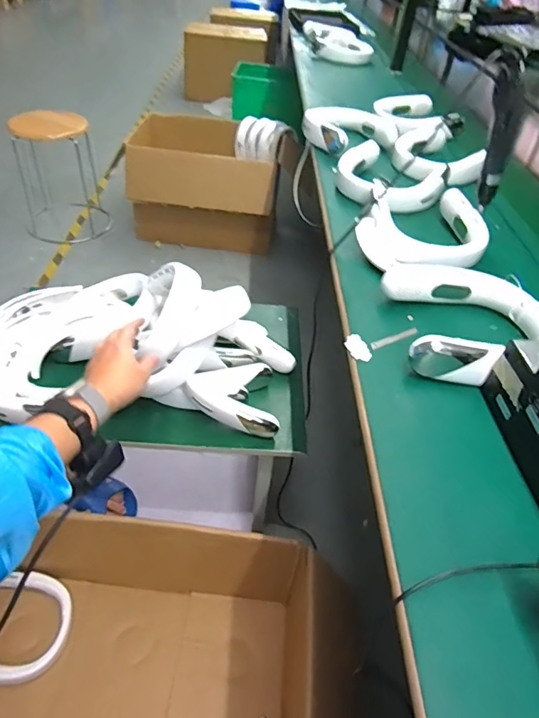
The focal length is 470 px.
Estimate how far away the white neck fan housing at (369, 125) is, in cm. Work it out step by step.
Opposite edges: (302, 130), (397, 130)
True span ~ 23.2 cm
Span in the image = 397 - 302 = 95 px
Depth = focal length * true span / span in the image = 470 * 23.2 / 95 = 114.8 cm
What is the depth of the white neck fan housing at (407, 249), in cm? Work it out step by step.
Opposite edges: (354, 228), (488, 229)
True span ~ 22.0 cm
Span in the image = sqrt((488 - 354)**2 + (229 - 228)**2) = 134 px
Depth = focal length * true span / span in the image = 470 * 22.0 / 134 = 77.2 cm
